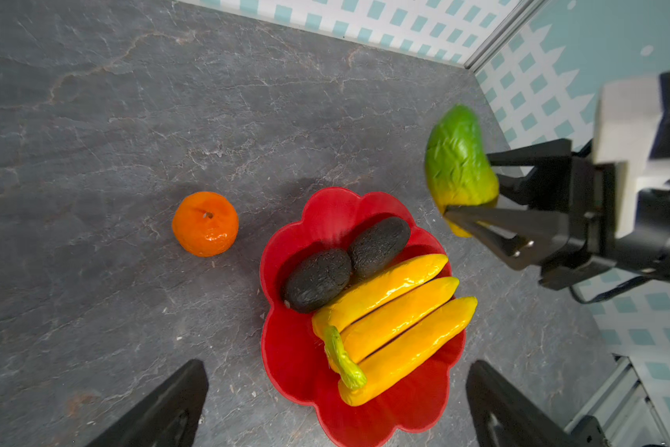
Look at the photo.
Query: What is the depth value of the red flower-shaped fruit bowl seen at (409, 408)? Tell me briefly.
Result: The red flower-shaped fruit bowl seen at (409, 408) sits 27.3 centimetres from the camera.
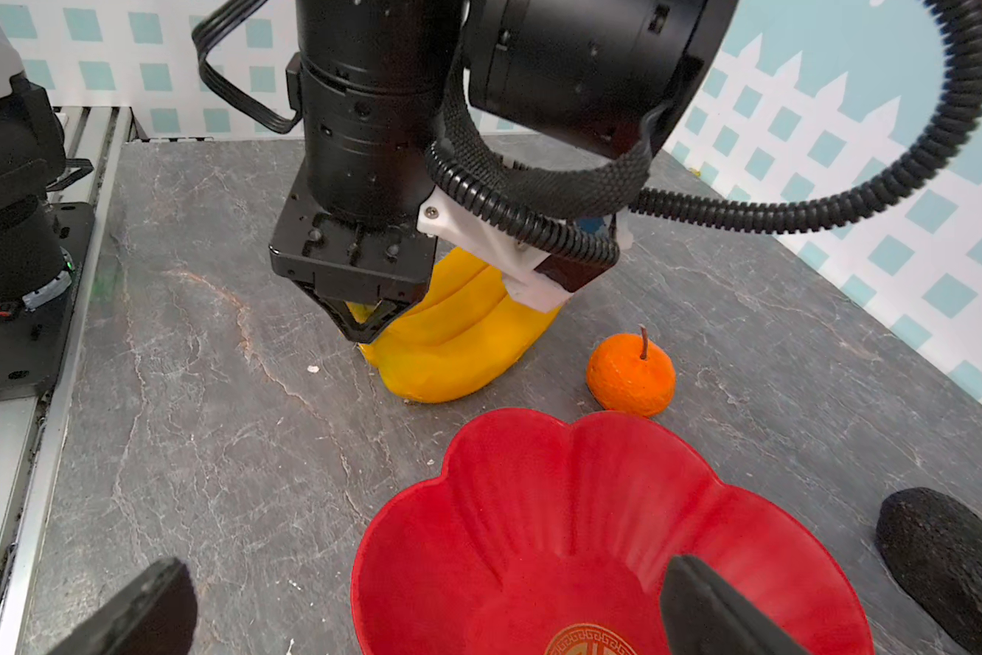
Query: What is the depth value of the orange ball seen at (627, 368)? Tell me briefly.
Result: The orange ball seen at (627, 368) sits 35.3 centimetres from the camera.
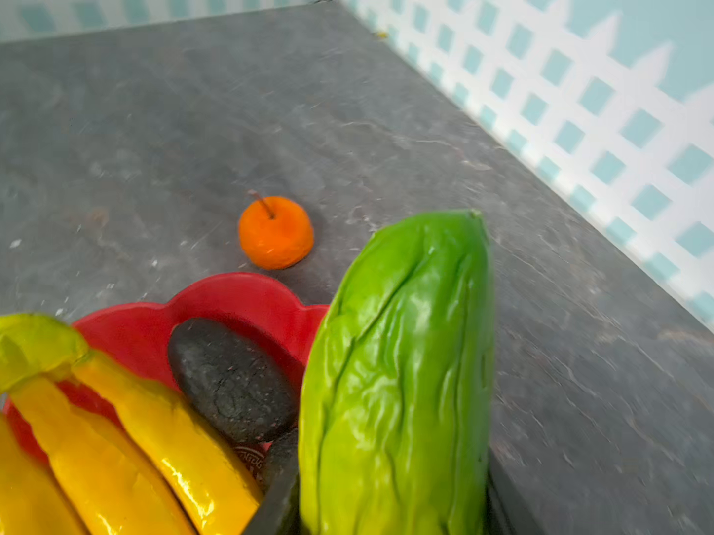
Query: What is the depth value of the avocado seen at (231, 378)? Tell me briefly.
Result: The avocado seen at (231, 378) sits 20.0 centimetres from the camera.
